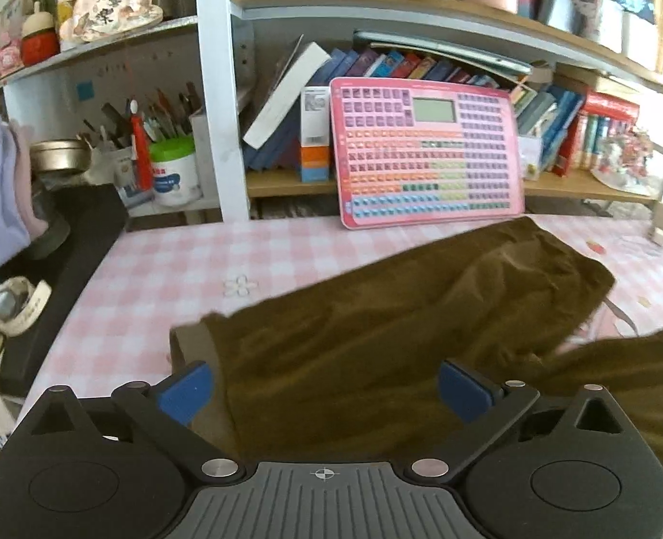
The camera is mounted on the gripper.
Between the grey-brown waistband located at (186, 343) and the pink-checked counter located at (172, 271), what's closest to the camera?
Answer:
the grey-brown waistband
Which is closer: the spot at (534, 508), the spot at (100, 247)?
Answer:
the spot at (534, 508)
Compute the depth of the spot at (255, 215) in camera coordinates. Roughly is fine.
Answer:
55 centimetres
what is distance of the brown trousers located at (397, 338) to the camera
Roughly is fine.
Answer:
28 centimetres
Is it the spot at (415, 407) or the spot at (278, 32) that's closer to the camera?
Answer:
the spot at (415, 407)
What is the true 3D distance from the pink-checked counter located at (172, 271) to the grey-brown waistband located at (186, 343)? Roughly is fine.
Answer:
17 centimetres
